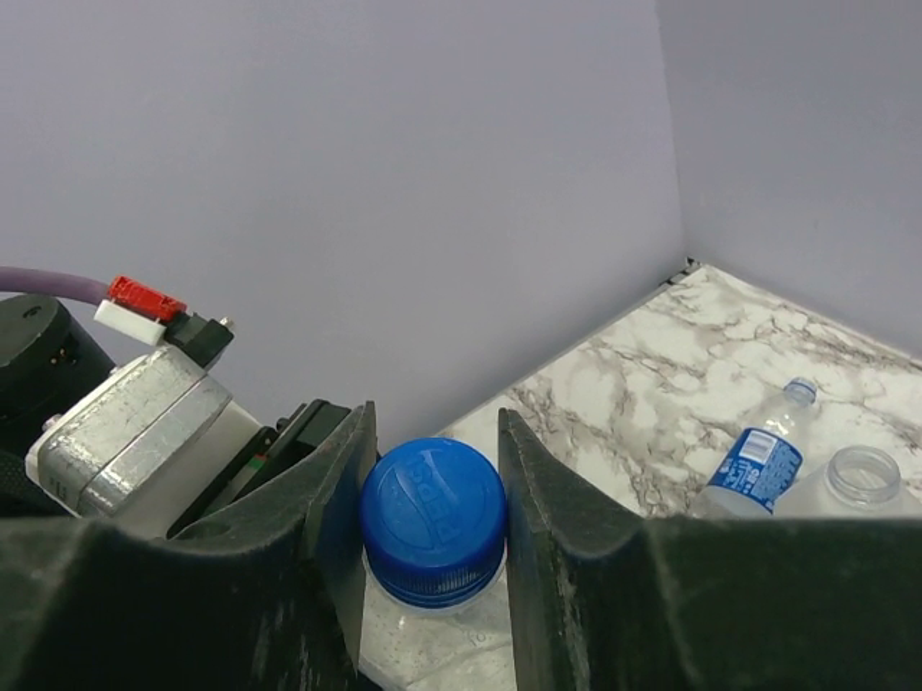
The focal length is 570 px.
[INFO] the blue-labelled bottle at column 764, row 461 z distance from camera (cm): 54.9
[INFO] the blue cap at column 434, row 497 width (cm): 2.8
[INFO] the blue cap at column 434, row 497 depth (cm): 11.2
